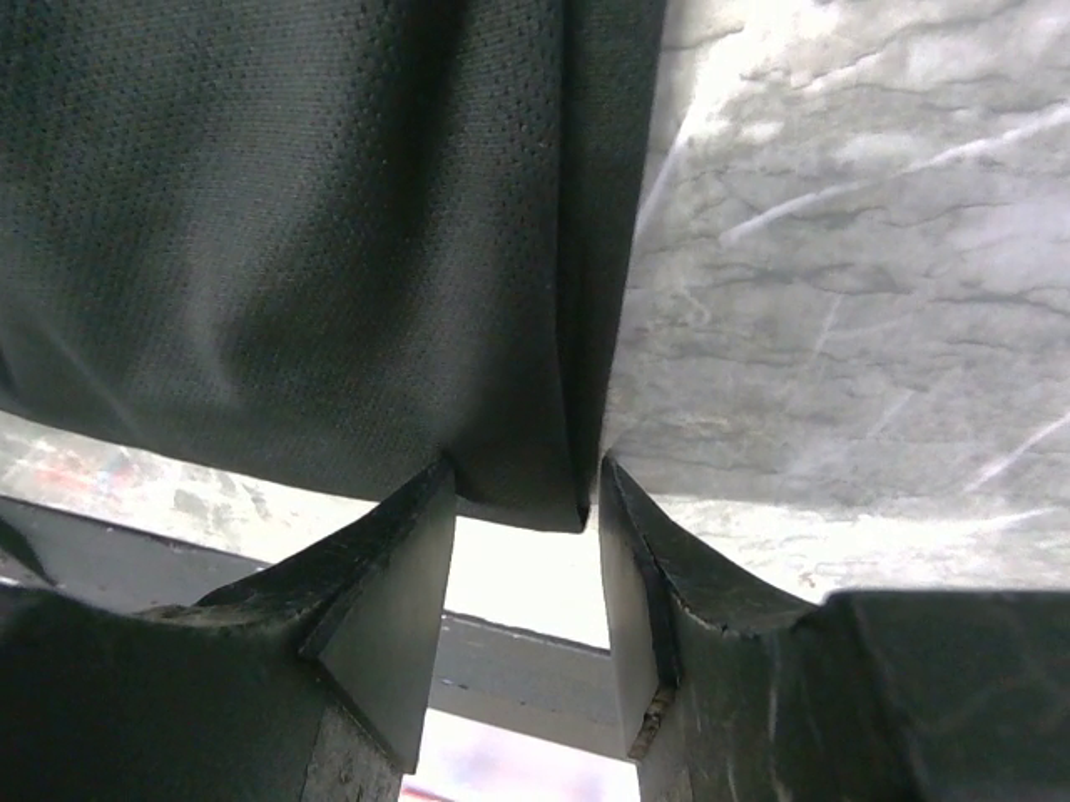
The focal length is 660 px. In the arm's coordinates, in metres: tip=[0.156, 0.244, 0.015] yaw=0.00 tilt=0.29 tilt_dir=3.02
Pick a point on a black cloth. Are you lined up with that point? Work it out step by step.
Black cloth: pixel (318, 234)
Spot straight below the gripper: (525, 479)
Offset right in the picture ≈ -0.027 m
Offset up in the picture ≈ 0.066 m
Picture right, in the arm's axes = (cos(yaw), sin(yaw)) = (cos(0.00), sin(0.00)) = (1.000, 0.000)
Picture up, in the arm's axes = (-sin(yaw), cos(yaw)) = (0.000, 1.000)
Move = offset right × picture right + offset up × picture up = -0.027 × (1.000, 0.000) + 0.066 × (0.000, 1.000) = (-0.027, 0.066) m
Goal = tip + move = (0.156, 0.244) + (-0.027, 0.066) = (0.129, 0.310) m
Length of the move = √((-0.027)² + 0.066²) = 0.071 m
Lined up (within 0.02 m)? 0.071 ≥ 0.02, so no
